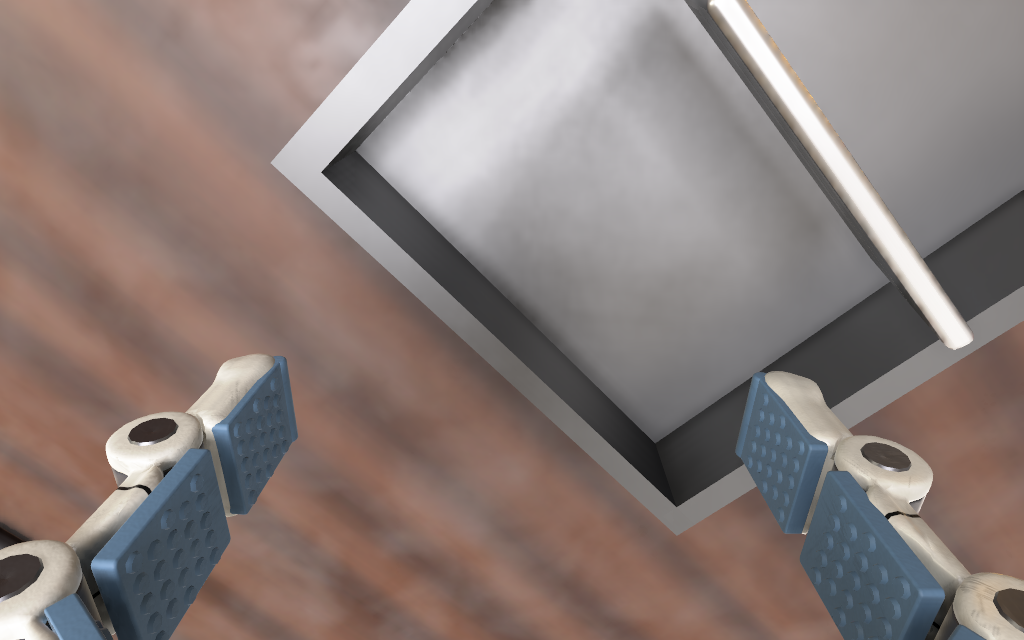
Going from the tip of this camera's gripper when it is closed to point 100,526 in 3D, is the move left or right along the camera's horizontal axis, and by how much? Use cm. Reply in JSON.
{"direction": "left", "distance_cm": 6.2}

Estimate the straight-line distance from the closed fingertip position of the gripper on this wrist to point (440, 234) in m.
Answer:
0.087

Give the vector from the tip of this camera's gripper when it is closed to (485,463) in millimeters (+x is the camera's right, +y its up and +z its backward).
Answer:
(-13, -44, -119)

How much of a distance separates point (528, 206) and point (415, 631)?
23.4 centimetres

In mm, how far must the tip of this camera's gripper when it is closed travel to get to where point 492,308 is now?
62

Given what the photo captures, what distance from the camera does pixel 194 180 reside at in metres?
0.207

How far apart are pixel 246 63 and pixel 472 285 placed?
10.3 centimetres

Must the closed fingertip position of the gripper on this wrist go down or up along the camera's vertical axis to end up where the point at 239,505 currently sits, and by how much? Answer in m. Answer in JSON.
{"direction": "down", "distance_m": 0.017}

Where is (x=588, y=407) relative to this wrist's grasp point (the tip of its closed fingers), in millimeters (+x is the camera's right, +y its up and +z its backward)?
(26, -11, -67)

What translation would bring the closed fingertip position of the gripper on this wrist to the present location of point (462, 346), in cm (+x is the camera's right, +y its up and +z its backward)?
(-2.1, 0.9, -9.5)

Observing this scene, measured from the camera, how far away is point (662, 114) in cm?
18.7

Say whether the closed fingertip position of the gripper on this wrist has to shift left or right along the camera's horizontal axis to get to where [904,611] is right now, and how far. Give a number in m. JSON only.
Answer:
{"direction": "right", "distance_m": 0.054}

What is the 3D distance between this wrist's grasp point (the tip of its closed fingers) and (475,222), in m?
0.085

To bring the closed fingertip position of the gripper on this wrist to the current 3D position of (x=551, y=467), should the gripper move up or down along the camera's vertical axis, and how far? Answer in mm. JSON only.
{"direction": "down", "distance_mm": 46}

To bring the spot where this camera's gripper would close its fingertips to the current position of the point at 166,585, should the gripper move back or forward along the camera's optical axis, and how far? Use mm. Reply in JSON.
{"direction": "back", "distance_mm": 48}

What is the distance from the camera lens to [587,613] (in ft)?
0.977

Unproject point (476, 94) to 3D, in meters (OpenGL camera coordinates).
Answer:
(-0.011, 0.072, -0.186)

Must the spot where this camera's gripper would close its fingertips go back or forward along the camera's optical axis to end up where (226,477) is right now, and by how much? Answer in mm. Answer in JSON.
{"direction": "back", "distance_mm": 25}

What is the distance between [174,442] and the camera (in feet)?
0.336

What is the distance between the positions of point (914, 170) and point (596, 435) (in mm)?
137
